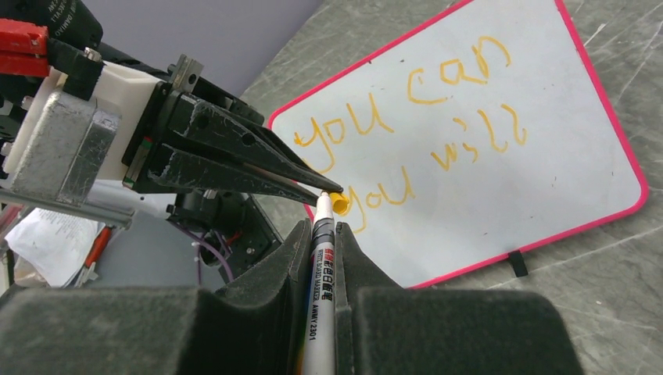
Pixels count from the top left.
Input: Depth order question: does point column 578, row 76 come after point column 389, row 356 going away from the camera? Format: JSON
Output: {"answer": true}
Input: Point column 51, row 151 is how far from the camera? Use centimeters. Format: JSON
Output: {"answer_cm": 12}
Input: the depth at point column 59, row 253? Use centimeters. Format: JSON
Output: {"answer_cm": 89}
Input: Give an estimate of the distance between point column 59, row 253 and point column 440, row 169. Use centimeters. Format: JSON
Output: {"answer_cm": 101}
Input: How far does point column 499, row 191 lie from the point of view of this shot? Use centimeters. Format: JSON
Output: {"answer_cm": 38}
